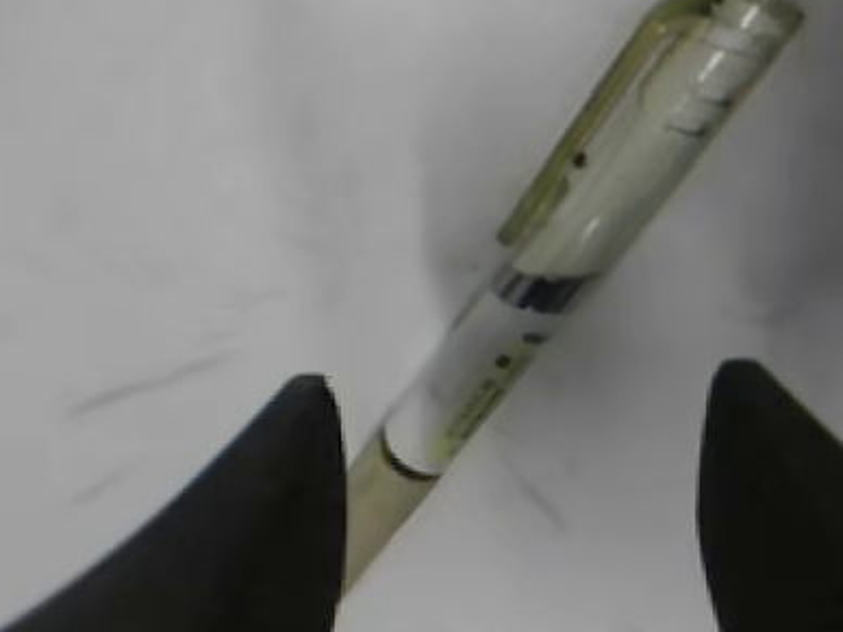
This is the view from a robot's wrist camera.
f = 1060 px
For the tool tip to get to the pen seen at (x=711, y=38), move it 22 millimetres to the right, 42 millimetres up and 22 millimetres forward.
